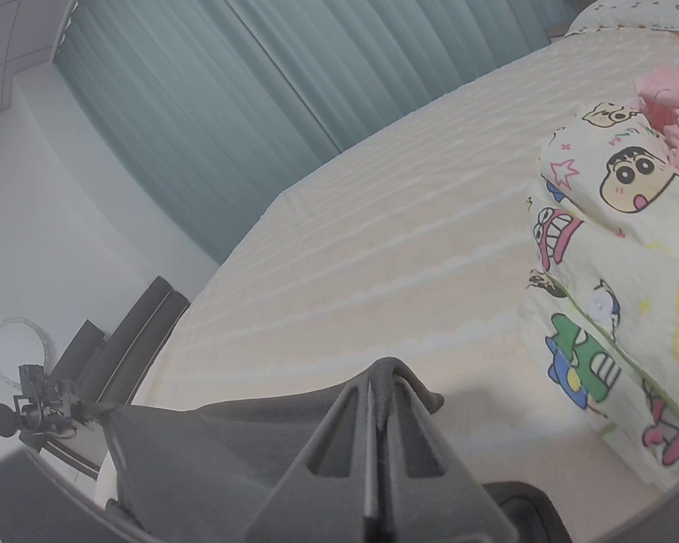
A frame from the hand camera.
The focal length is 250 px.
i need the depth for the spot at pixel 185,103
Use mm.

The camera is 1363 mm from the spot at pixel 185,103.

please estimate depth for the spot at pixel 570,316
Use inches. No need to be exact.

Roughly 4 in from the viewpoint.

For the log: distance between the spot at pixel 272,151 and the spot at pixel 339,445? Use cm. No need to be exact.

It comes to 172 cm.

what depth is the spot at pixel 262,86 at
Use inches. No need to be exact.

I'd estimate 49 in.

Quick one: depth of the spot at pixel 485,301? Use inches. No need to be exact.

About 7 in from the camera.

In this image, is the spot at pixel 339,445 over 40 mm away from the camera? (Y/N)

Y

